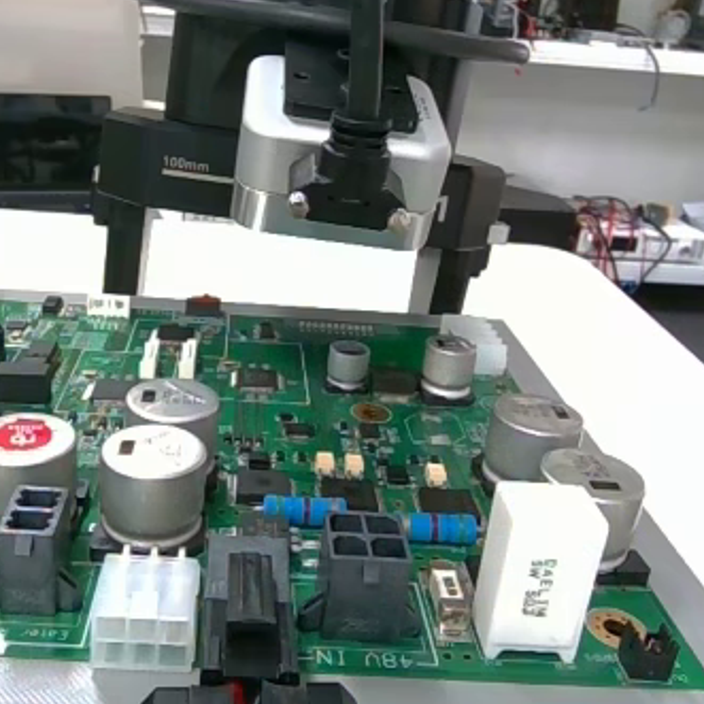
[request] How much jaw opening does the white block at (541, 560) require in millimeters? Leave out the unit.
[reply] 16
[request] Longest side of the white block at (541, 560) — how long in millimeters? Leave out the unit.
[reply] 25
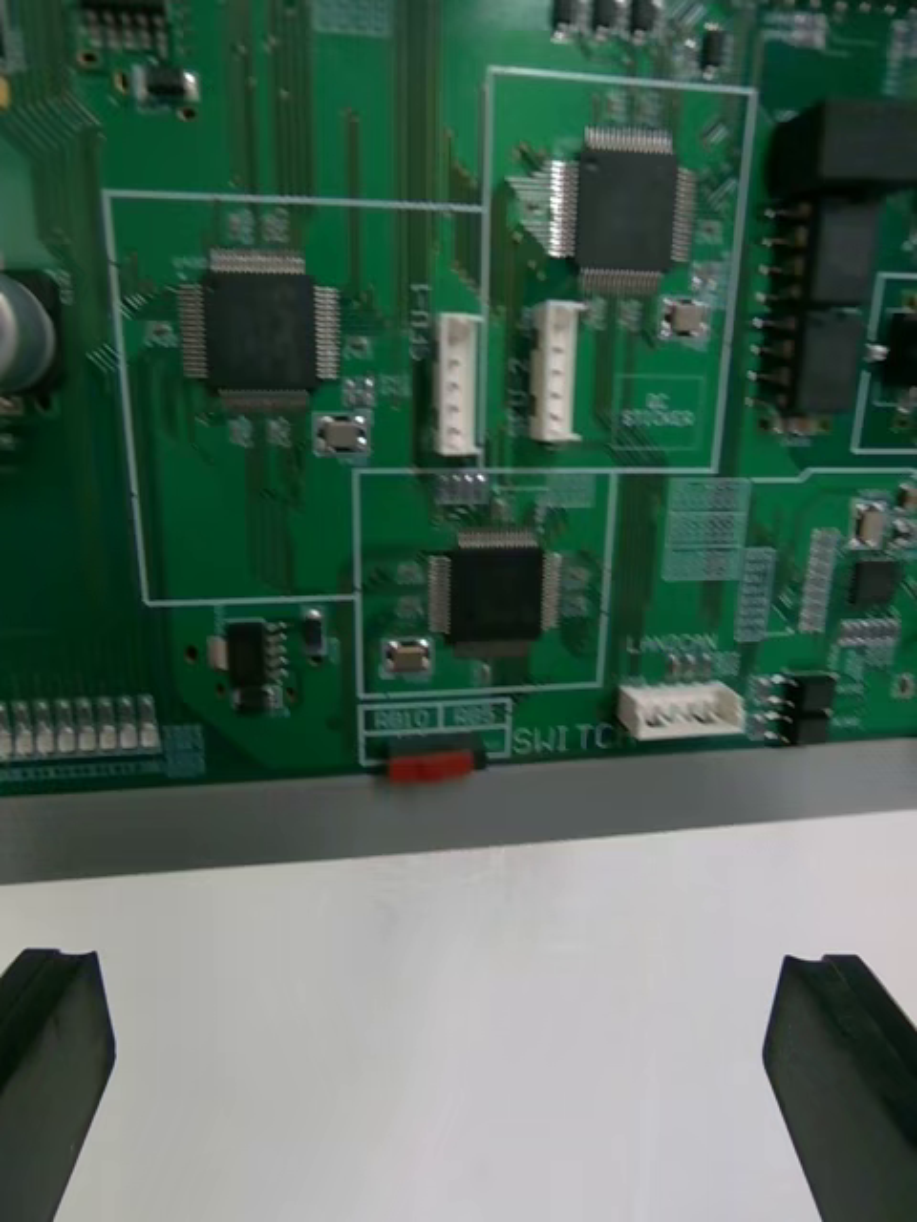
[request] Longest side of the small white connector at (669, 711) — how long in millimeters? Leave out the unit.
[reply] 13
